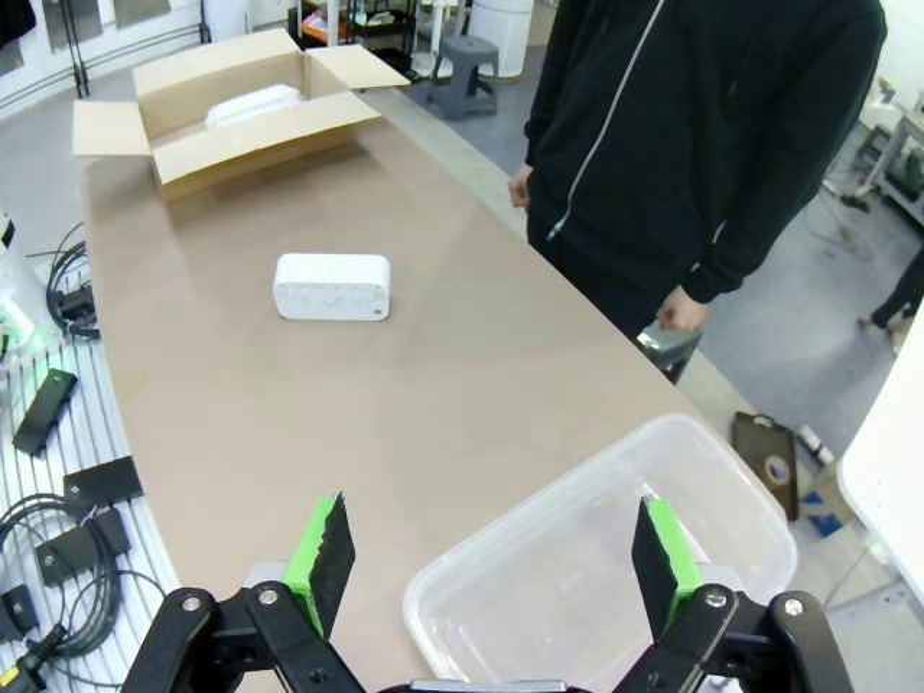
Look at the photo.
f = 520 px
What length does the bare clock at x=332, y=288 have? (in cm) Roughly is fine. 14 cm
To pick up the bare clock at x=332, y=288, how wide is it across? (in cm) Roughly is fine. 8 cm
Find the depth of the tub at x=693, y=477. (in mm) 487 mm
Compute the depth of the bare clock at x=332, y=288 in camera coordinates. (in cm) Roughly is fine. 58 cm
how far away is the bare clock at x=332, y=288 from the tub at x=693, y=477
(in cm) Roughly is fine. 44 cm
